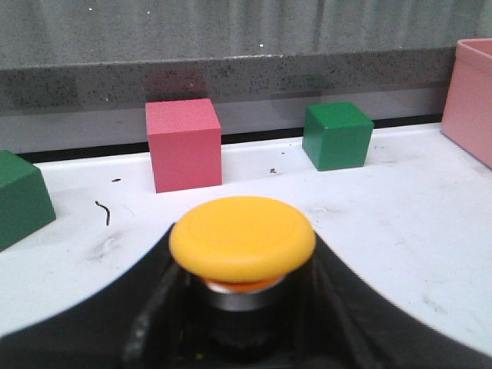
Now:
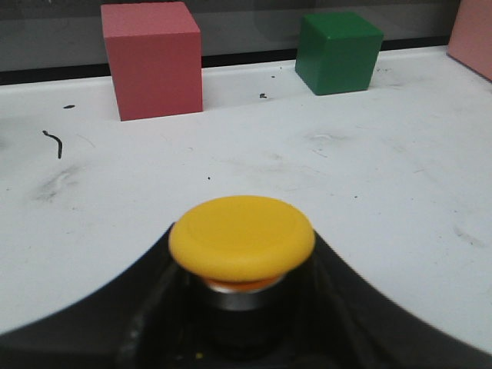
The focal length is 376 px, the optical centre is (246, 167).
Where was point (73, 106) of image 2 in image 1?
[119, 180]
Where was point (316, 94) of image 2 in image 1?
[318, 170]
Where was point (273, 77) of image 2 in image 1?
[283, 153]
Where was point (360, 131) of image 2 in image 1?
[352, 205]
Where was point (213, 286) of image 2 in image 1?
moved
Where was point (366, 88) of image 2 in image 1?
[362, 165]
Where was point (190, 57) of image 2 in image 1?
[212, 145]
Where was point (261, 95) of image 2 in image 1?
[272, 170]
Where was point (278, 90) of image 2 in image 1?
[286, 165]
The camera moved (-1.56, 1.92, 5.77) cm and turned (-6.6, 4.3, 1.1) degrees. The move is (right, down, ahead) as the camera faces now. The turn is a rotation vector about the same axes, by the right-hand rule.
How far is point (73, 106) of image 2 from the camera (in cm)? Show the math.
Same point in image 1: (119, 180)
Lens distortion: small
Without the rotation = (119, 180) rotated by (6.6, -4.3, -1.1) degrees = (86, 139)
Parallax in y = 139 - 106 = 33 px
Pixels from centre = 139 - 167 = -28 px
Depth = (focal length * move down - pixels from centre * move ahead) / parallax = (376 * 1.92 - (-28) * 5.77) / 33 = (721.92 - (-161.56)) / 33 = 883.48 / 33 = 26.8 cm
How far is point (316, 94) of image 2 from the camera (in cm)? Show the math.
Same point in image 1: (318, 170)
Lens distortion: small
Without the rotation = (318, 170) rotated by (6.6, -4.3, -1.1) degrees = (289, 126)
Parallax in y = 126 - 94 = 32 px
Pixels from centre = 126 - 167 = -41 px
Depth = (focal length * move down - pixels from centre * move ahead) / parallax = (376 * 1.92 - (-41) * 5.77) / 32 = (721.92 - (-236.57)) / 32 = 958.49 / 32 = 30.0 cm
